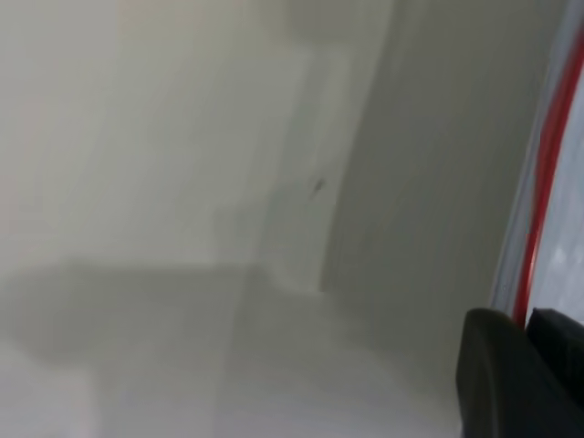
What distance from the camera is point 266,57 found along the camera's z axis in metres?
0.226

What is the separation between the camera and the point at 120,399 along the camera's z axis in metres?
0.194

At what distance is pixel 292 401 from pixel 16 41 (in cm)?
16.5

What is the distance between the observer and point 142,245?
0.203 meters

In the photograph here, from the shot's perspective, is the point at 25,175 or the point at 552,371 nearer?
the point at 552,371

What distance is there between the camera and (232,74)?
0.221 meters

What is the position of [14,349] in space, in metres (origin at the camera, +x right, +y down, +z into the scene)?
(-0.094, 0.041, 0.188)

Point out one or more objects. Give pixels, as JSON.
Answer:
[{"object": "red zipper", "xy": [547, 164]}]

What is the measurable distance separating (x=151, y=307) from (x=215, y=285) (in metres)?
0.024

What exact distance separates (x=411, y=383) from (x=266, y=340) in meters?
0.060

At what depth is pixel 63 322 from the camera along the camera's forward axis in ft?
0.633

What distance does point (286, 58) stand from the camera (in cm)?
22.6

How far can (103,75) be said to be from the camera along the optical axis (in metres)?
0.209

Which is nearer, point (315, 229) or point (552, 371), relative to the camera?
point (552, 371)

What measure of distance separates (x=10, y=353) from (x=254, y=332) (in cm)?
8.2

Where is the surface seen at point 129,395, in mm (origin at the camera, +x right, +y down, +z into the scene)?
(-59, 59, 195)

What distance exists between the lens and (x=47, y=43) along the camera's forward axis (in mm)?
205
